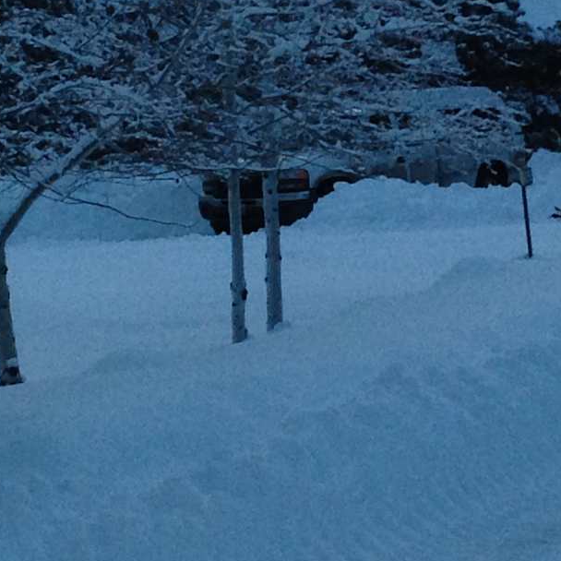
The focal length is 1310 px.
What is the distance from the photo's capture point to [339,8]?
11.7m

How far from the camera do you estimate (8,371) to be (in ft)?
34.7

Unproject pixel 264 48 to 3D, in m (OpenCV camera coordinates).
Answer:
(-0.13, -1.92, 10.71)

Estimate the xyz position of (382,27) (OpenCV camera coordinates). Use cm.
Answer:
(90, -223, 1136)

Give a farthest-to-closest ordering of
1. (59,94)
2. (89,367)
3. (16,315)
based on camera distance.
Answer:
(16,315) → (89,367) → (59,94)

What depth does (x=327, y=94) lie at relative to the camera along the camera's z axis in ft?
38.9

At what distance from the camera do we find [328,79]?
1198cm

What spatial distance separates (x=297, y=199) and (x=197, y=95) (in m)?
19.0

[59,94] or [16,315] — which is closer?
[59,94]

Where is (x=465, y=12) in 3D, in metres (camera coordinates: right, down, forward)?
(4.62, -6.70, 32.19)

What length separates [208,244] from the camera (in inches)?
909

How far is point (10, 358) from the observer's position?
1053 cm

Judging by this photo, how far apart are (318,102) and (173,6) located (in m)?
3.04

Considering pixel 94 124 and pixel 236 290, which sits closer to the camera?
pixel 94 124

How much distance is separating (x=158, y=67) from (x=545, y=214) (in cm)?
1749

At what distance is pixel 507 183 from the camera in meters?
34.5

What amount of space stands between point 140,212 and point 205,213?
305 cm

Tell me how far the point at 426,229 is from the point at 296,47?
14637 millimetres

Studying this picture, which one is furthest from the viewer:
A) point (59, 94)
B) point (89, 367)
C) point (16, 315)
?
point (16, 315)

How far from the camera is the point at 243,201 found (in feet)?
89.5

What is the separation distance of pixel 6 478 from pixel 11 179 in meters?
4.62

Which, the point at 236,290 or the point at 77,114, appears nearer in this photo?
the point at 77,114

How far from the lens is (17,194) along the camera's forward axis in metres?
29.2
